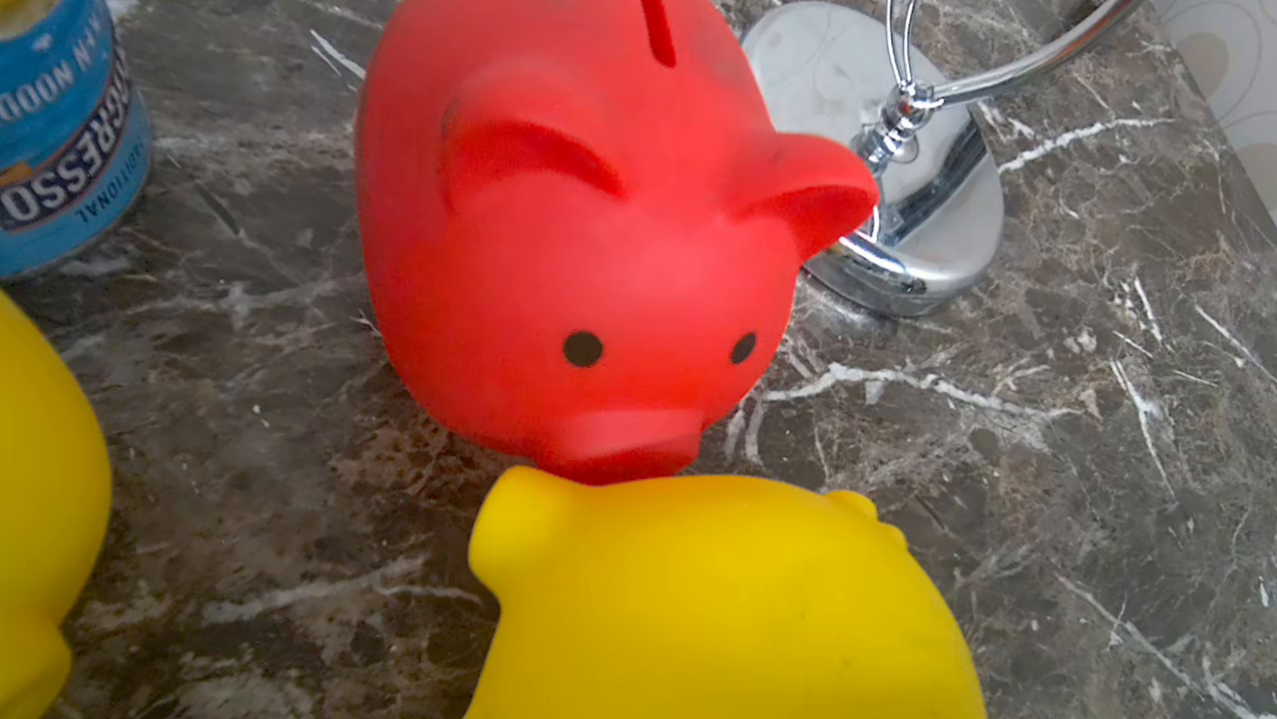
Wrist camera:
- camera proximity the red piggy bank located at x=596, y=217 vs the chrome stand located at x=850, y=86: The red piggy bank
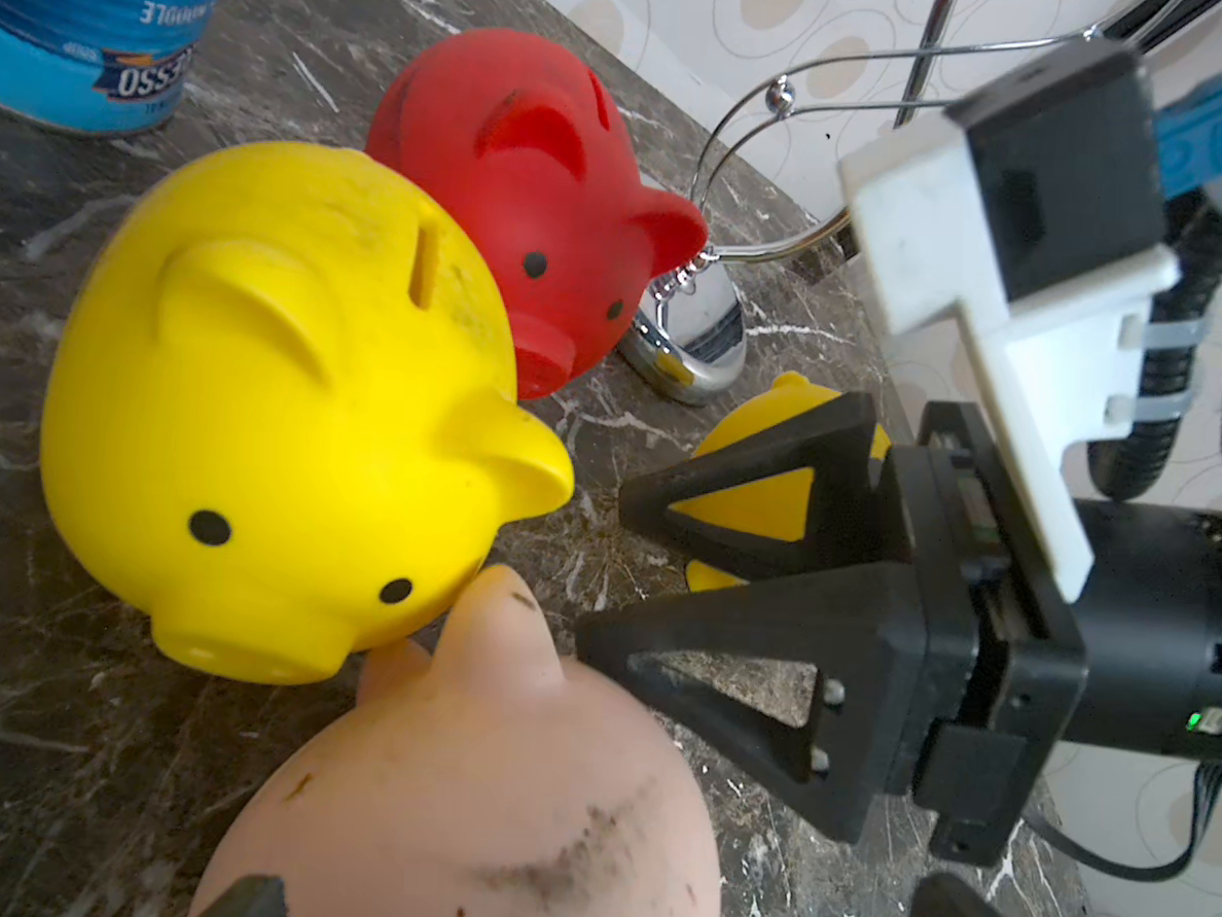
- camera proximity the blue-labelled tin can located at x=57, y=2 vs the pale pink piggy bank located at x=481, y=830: The pale pink piggy bank
